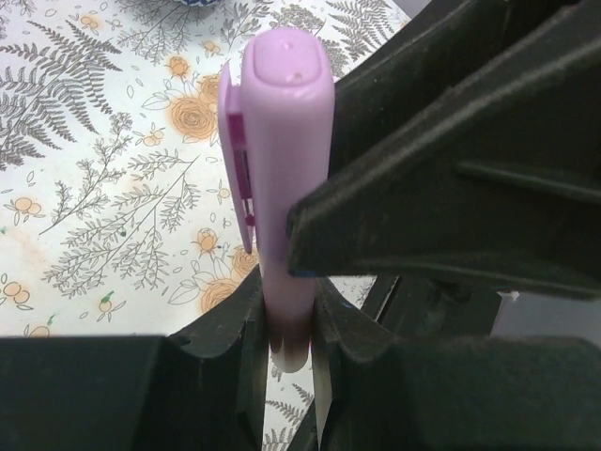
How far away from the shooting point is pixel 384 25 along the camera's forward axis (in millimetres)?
498

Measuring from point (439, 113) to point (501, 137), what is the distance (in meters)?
0.01

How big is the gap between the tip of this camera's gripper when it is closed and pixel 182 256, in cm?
17.2

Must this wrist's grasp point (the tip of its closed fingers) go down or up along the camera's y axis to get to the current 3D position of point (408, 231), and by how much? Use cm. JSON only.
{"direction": "up", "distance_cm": 1.7}

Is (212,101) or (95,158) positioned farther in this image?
(212,101)

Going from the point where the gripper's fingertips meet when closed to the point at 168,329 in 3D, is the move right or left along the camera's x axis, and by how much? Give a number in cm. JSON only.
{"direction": "left", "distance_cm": 9.3}

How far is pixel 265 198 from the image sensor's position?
7.0 centimetres

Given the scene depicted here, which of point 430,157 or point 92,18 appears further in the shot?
point 92,18

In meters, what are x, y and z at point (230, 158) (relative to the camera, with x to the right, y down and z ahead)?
(-0.012, -0.014, 0.071)

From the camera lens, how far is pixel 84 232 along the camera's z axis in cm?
27.2

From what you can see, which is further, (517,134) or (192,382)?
(517,134)

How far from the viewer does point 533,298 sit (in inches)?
18.20

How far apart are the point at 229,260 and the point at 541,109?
10.65 inches

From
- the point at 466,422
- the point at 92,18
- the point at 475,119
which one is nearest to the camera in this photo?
the point at 466,422

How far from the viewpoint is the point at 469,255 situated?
3.16 inches

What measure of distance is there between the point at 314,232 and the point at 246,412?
0.03 meters

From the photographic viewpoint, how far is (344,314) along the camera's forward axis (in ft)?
0.30

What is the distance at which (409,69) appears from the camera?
0.308 ft

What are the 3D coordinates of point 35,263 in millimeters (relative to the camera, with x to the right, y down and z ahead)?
(-180, 24, 254)

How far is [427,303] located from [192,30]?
37.0 cm

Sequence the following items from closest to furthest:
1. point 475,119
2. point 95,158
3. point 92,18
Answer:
point 475,119 < point 95,158 < point 92,18

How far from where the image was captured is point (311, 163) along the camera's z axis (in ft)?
0.21

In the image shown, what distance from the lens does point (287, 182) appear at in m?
0.07

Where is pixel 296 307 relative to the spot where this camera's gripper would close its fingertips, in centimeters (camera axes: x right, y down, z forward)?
(0.2, 0.4, -4.7)

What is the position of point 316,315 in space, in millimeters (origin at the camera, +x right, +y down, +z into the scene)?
(6, 23, 97)
